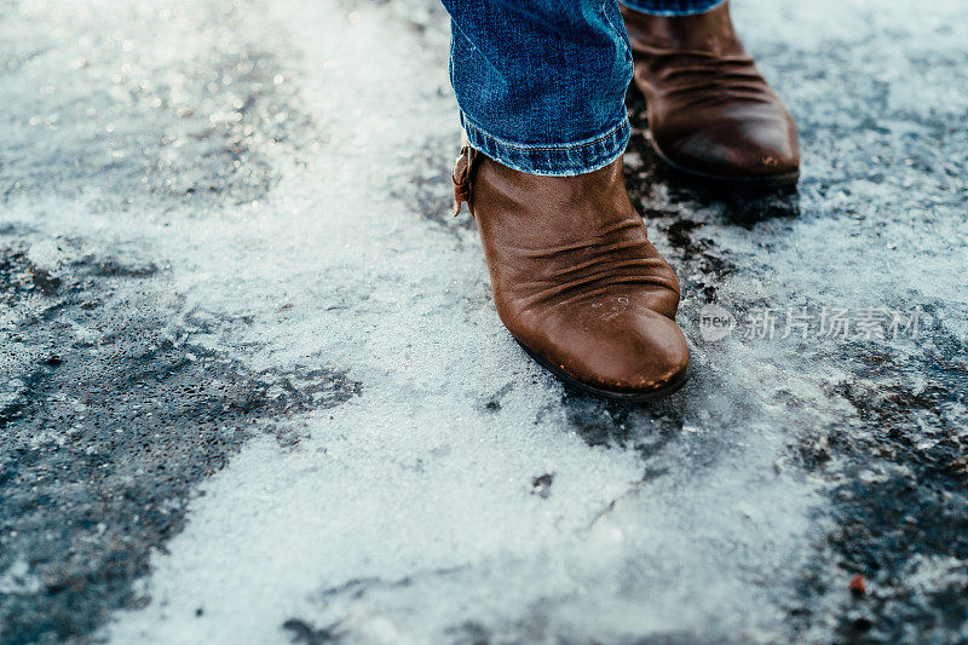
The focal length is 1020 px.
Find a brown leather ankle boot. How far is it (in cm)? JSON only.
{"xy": [577, 277], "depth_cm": 68.7}
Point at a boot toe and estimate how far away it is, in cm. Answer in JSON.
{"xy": [616, 351], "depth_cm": 64.0}
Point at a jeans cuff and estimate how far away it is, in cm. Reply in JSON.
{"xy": [552, 153], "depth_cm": 66.9}
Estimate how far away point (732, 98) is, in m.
0.864
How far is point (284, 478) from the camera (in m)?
0.624
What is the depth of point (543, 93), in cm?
64.5
